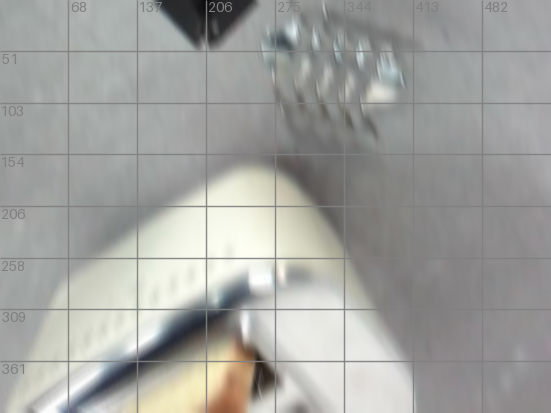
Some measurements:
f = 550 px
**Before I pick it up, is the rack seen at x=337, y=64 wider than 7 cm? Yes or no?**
yes

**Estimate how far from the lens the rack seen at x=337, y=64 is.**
43.9 cm

